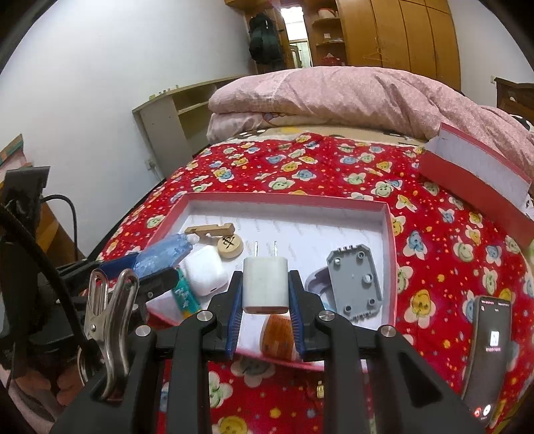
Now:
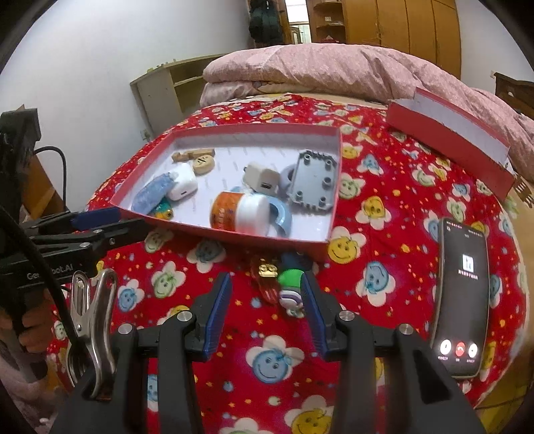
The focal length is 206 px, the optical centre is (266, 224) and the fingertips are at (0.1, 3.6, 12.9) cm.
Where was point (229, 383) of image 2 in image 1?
out of view
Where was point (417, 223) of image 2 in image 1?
[457, 312]
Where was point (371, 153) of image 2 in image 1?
[416, 228]
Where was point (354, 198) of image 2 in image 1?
[403, 292]
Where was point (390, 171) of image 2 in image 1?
[433, 248]
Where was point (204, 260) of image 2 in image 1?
[251, 374]
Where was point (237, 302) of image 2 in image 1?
[292, 414]
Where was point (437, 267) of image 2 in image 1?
[469, 349]
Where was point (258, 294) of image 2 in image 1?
[314, 406]
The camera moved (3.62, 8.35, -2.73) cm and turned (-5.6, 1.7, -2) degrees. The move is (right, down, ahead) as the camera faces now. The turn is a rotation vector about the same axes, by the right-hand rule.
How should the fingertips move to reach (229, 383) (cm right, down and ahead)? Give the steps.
In image 1: out of view, so can't triangulate
Depth by eye ≈ 12.0 cm
Right of the camera ≈ -2.9 cm
Down from the camera ≈ 12.1 cm
From the fingertips = (right, down, depth) - fingertips = (-2.9, 12.1, 12.0) - (0.1, 3.6, 12.9) = (-3.0, 8.5, -0.9) cm
Would the fingertips close on that exact spot? no
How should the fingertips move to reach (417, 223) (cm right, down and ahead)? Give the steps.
In image 1: (457, 312)
Lens distortion: too large to triangulate
Depth by eye ≈ 16.8 cm
Right of the camera ≈ 15.2 cm
Down from the camera ≈ 0.0 cm
From the fingertips = (right, down, depth) - fingertips = (15.2, 0.0, 16.8) - (0.1, 3.6, 12.9) = (15.1, -3.6, 3.9) cm
Would the fingertips close on that exact spot? no
